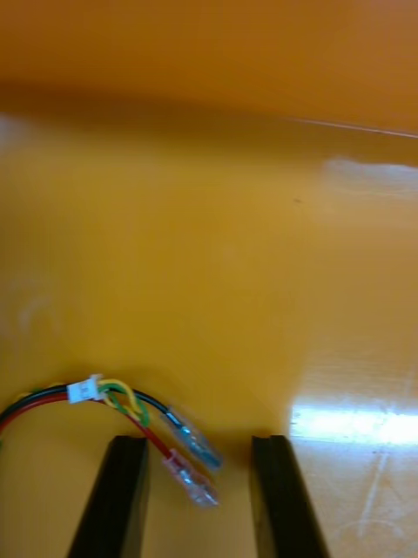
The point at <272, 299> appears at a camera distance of 93 mm.
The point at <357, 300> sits 94 mm from the camera.
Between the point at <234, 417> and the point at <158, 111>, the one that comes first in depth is the point at <158, 111>.
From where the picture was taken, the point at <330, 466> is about 109 mm away.
